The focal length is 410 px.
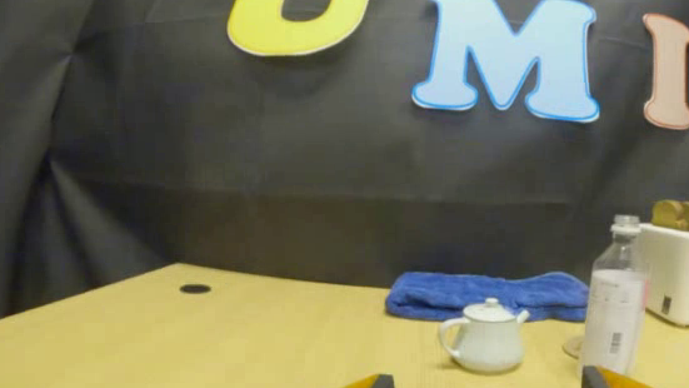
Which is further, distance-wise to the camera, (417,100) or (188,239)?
(188,239)

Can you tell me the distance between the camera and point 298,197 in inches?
30.84

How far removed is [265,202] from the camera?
0.799m

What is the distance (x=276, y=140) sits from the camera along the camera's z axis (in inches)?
31.00

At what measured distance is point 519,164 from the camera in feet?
2.275

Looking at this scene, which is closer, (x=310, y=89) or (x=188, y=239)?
(x=310, y=89)

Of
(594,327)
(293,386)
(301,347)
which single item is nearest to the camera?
(594,327)

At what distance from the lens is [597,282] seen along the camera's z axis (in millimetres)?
320

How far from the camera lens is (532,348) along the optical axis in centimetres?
43.8

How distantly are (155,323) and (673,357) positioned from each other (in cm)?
69.4

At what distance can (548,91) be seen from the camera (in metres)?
0.680

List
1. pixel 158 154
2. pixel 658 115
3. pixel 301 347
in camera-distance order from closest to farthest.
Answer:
pixel 301 347 < pixel 658 115 < pixel 158 154

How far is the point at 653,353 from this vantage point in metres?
0.350

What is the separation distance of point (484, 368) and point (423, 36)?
67.4cm

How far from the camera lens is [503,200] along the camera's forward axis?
2.303ft

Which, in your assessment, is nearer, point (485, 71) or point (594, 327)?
point (594, 327)

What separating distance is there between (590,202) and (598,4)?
51.5 centimetres

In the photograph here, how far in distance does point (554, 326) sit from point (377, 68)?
2.025 feet

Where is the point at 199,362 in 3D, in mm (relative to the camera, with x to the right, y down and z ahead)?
(-185, 209, 407)

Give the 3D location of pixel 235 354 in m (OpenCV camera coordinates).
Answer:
(-0.145, 0.208, 0.435)

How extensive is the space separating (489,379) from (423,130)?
0.514 meters

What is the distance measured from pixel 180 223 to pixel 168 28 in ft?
1.734

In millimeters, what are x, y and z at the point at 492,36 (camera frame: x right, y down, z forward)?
(271, -362, 703)
